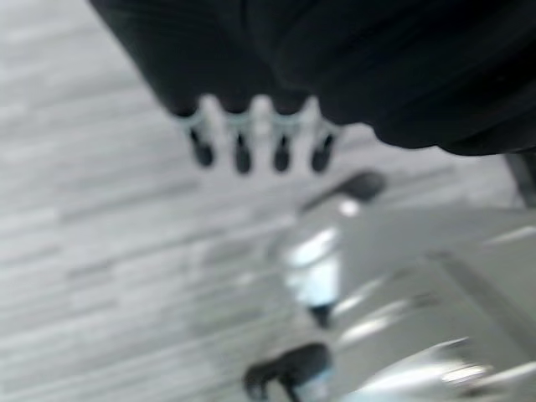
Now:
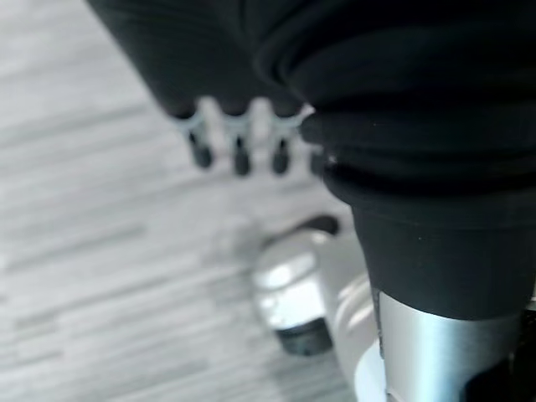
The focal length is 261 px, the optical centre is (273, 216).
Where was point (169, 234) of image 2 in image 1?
[222, 189]
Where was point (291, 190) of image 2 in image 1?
[336, 152]
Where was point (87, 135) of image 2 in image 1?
[142, 93]
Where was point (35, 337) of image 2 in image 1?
[88, 288]
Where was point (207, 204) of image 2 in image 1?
[258, 163]
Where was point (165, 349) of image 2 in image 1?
[219, 298]
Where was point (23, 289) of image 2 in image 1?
[76, 240]
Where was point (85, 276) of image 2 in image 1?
[141, 228]
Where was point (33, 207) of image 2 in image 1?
[87, 160]
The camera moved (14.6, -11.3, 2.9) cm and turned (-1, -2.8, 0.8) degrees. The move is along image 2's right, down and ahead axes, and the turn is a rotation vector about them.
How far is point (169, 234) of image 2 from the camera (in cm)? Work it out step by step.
Match in image 1: (222, 189)
Lens distortion: small
With the camera's turn undone = (222, 189) rotated by (1, 2.8, -0.8) degrees = (235, 185)
Disparity in x = 235 − 169 = 66 px
Pixels from centre = 235 − 273 = -38 px
Depth = (focal length × move right − pixels from centre × move ahead) / disparity = (261 × 14.6 − (-38) × 2.9) / 66 = (3810.6 − (-110.2)) / 66 = 3920.8 / 66 = 59.4 cm
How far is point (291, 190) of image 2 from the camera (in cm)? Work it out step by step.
Match in image 1: (336, 152)
Lens distortion: small
With the camera's turn undone = (336, 152) rotated by (1, 2.8, -0.8) degrees = (349, 145)
Disparity in x = 349 − 291 = 58 px
Pixels from centre = 349 − 273 = 76 px
Depth = (focal length × move right − pixels from centre × move ahead) / disparity = (261 × 14.6 − 76 × 2.9) / 58 = (3810.6 − 220.4) / 58 = 3590.2 / 58 = 61.9 cm
